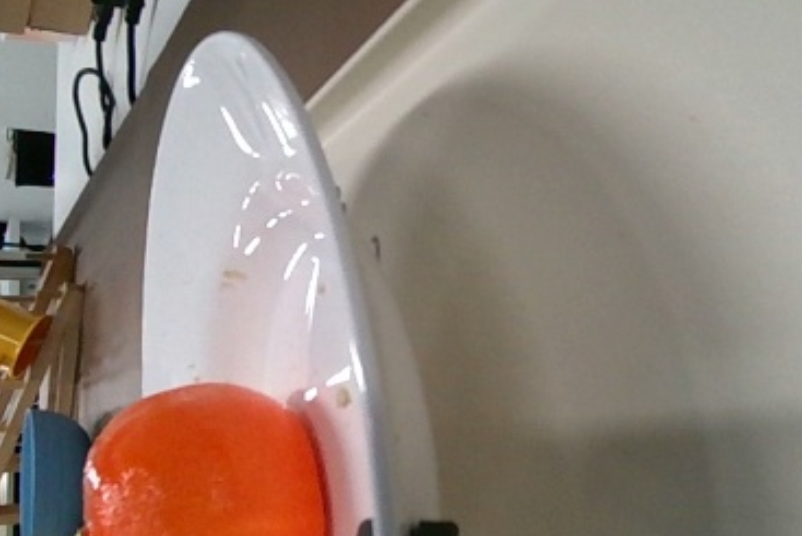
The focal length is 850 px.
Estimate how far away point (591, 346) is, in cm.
17.8
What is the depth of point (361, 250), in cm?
16.0
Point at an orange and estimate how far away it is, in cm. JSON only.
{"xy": [204, 480], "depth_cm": 19.4}
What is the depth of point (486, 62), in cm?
21.9
